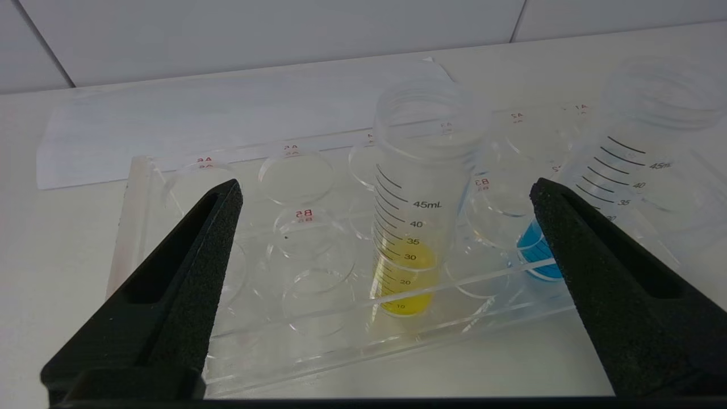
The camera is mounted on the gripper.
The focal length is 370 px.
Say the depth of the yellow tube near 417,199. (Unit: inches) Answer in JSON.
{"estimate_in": 3.9}
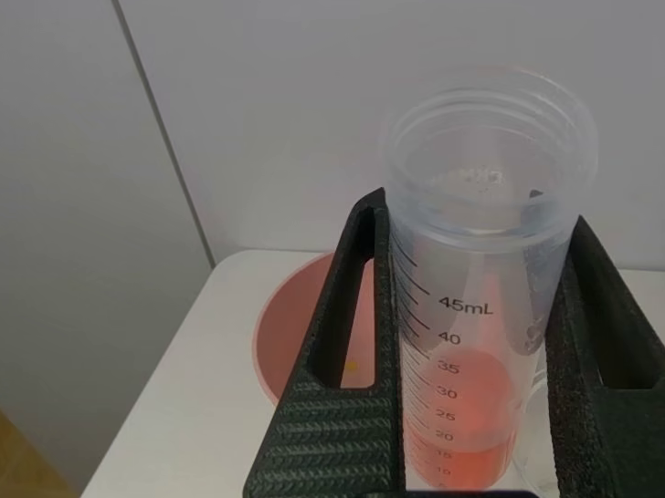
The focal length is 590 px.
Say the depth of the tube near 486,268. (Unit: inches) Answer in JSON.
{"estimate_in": 3.6}
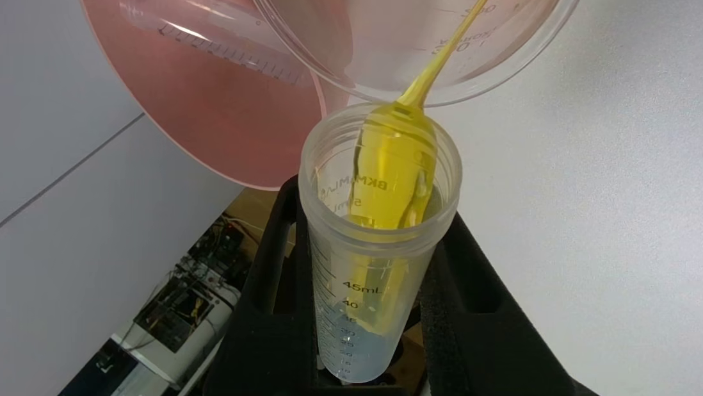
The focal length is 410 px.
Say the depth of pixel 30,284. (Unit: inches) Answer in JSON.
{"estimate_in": 14.8}
